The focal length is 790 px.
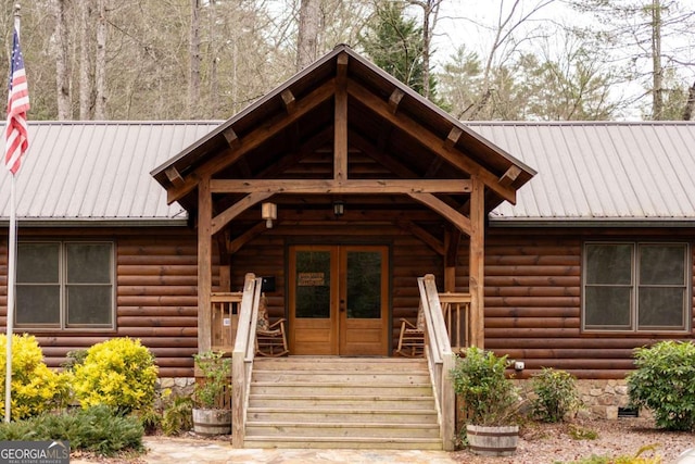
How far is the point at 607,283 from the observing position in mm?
12516

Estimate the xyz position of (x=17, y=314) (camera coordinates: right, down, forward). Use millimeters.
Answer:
(-5202, 1303, 12484)

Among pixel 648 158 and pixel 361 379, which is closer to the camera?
pixel 361 379

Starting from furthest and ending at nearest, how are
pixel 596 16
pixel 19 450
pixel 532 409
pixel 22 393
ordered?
pixel 596 16
pixel 532 409
pixel 22 393
pixel 19 450

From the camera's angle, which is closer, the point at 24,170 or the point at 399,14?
the point at 24,170

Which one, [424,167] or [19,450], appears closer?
[19,450]

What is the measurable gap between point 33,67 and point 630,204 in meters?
19.6

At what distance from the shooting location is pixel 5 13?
24297 millimetres

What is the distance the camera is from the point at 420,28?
81.8ft

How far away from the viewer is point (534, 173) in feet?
32.2

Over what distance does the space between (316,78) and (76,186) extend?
187 inches

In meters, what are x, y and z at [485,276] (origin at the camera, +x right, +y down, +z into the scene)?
(2.19, 0.71, 12.53)

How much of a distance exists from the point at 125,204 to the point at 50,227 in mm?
1203

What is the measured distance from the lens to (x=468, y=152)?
10555 mm

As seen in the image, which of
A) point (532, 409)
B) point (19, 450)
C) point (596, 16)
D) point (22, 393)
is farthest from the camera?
point (596, 16)

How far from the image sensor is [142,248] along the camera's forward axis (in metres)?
12.5

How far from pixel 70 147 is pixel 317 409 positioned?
22.3 feet

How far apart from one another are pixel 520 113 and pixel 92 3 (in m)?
15.1

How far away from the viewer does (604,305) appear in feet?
41.1

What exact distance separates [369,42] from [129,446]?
1762 centimetres

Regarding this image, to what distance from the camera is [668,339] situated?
1247cm

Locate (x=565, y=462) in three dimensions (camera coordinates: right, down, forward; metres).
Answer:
(2.33, 2.47, 8.48)

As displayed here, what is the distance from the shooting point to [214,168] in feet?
34.7
